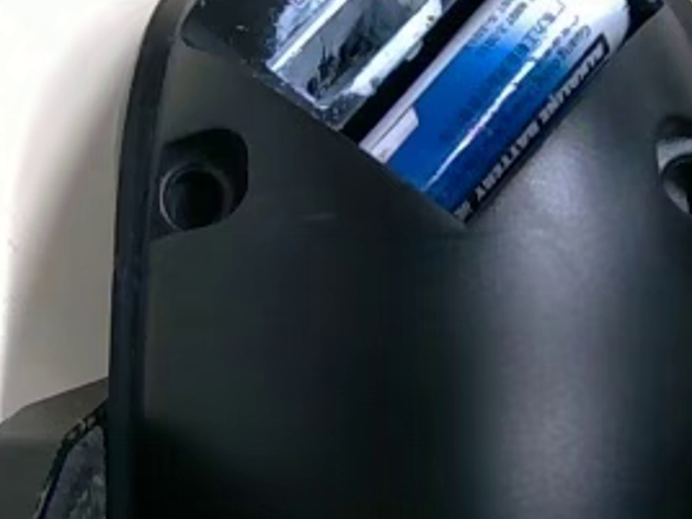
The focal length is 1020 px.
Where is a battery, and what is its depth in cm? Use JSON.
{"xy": [499, 86], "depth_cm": 8.6}
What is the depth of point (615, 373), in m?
0.081
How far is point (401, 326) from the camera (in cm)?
8.0
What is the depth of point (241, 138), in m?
0.085
